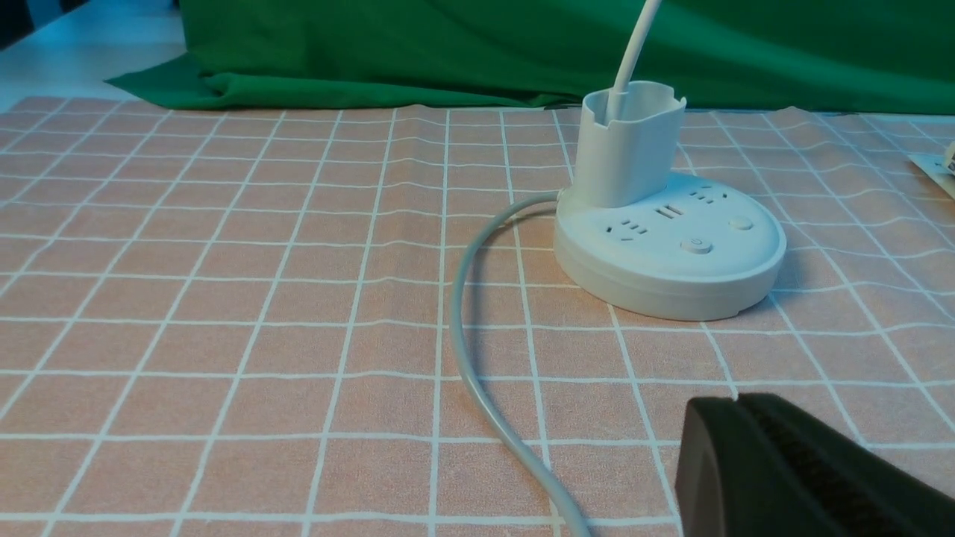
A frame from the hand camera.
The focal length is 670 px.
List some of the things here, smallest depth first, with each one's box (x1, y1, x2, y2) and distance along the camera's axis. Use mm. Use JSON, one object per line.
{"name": "white round power strip", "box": [554, 173, 786, 321], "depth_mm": 372}
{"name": "green cloth", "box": [108, 0, 955, 114], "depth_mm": 616}

